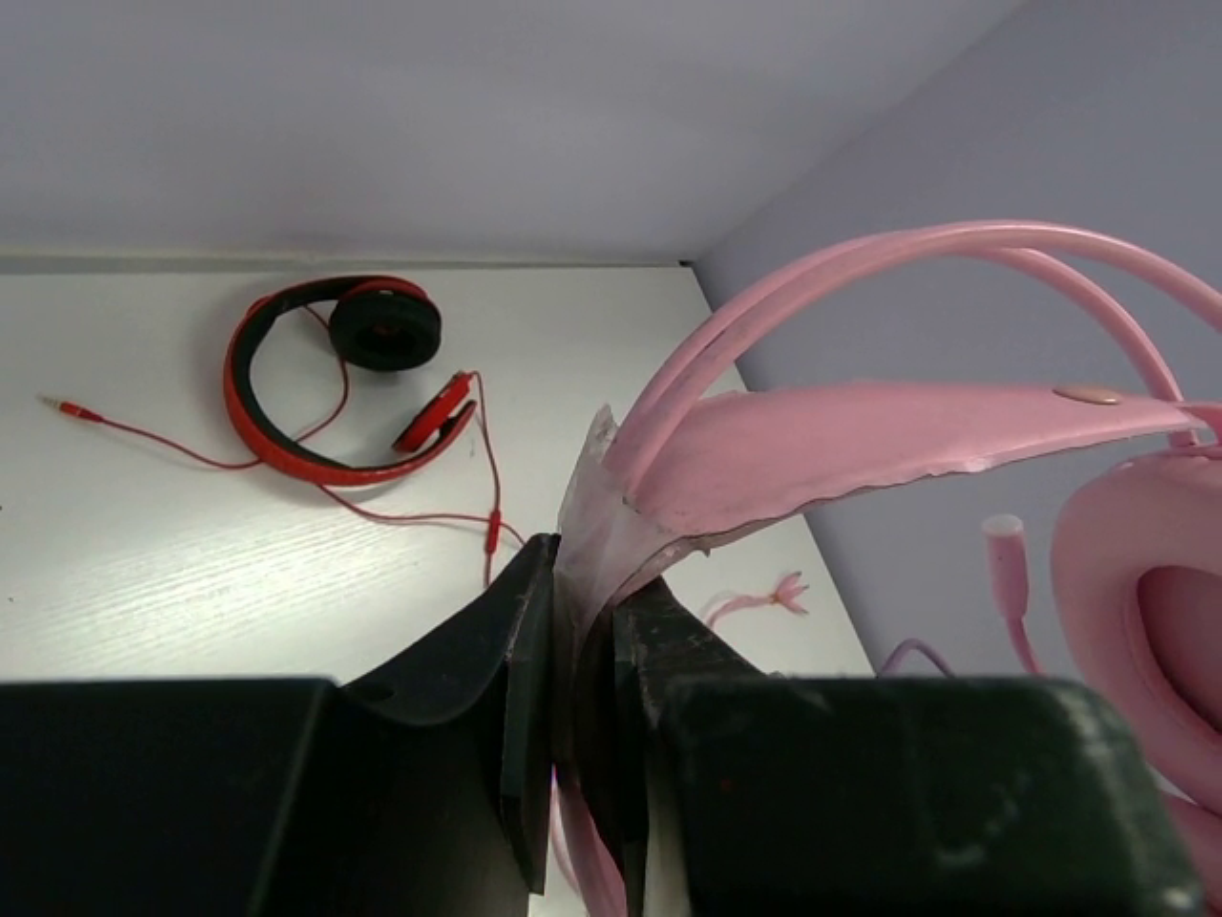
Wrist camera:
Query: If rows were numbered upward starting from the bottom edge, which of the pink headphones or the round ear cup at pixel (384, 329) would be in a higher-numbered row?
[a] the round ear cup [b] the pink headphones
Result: a
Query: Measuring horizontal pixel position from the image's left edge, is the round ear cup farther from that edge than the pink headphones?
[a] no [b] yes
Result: a
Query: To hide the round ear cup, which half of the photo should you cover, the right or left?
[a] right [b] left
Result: b
